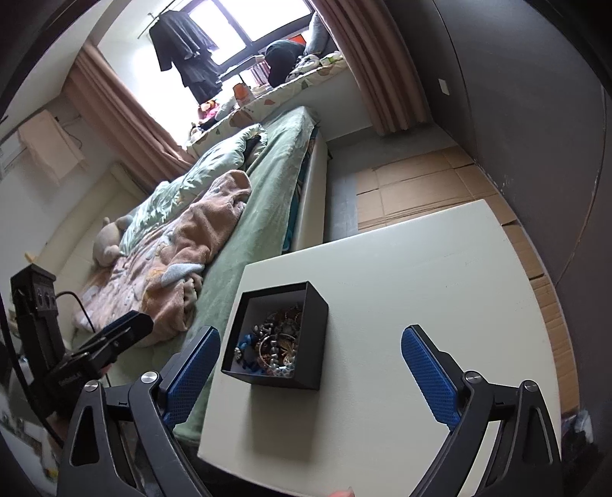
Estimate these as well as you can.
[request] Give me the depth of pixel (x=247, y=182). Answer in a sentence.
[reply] The range from the camera to pixel (x=247, y=182) is 713 millimeters.
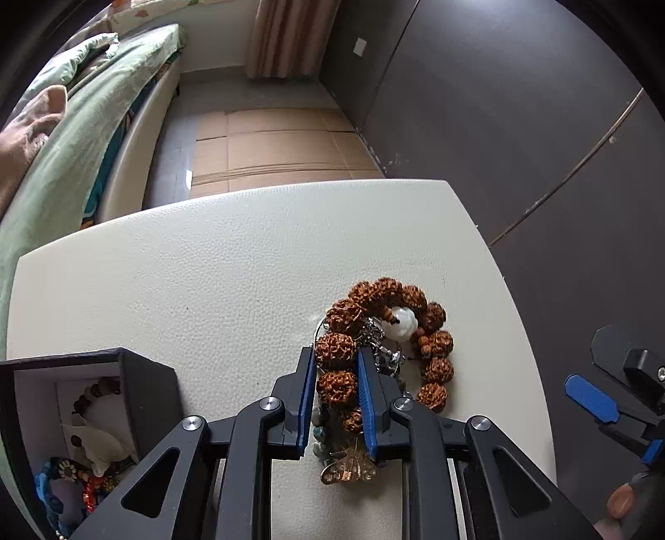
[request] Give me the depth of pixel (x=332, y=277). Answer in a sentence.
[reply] The range from the camera to pixel (x=332, y=277) is 159 millimeters.
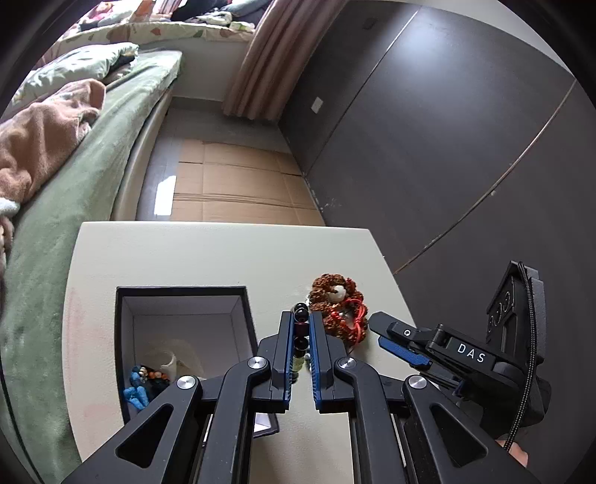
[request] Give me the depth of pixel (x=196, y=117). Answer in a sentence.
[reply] The range from the camera to pixel (x=196, y=117) is 1187 millimeters.
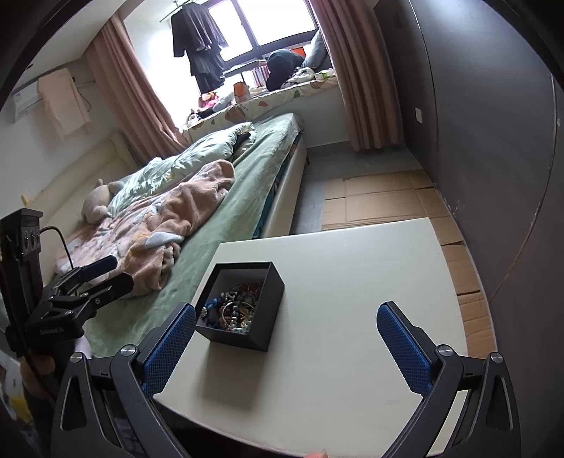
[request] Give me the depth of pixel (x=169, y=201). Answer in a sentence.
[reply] The range from the camera to pixel (x=169, y=201) is 600 millimeters.
